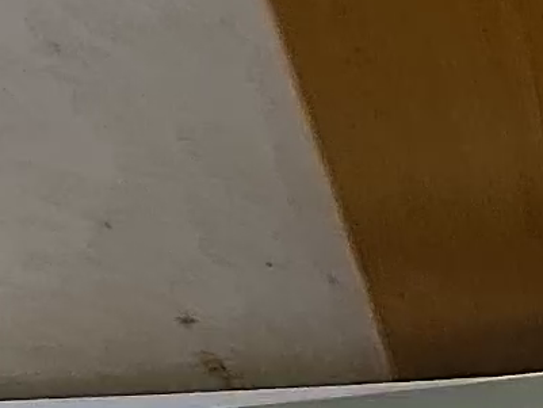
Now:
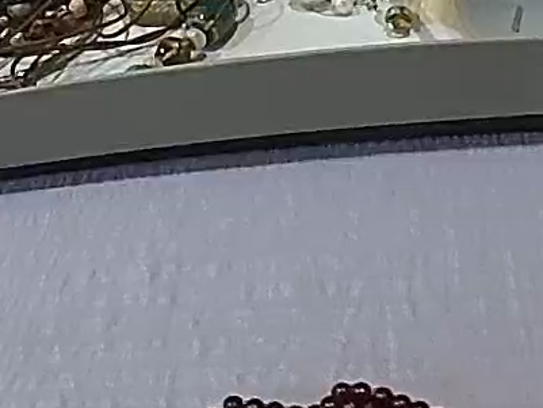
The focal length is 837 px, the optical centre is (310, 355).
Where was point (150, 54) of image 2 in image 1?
out of view
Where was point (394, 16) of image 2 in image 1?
out of view
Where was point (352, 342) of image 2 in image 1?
out of view
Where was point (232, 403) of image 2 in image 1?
out of view
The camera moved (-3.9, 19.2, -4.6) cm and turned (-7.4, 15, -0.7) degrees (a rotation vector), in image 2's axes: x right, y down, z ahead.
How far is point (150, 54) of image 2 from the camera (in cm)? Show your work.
Match in image 1: out of view, so can't triangulate
Depth ≈ 23.4 cm
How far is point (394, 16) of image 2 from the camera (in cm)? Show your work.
Match in image 1: out of view, so can't triangulate
Depth ≈ 22.8 cm
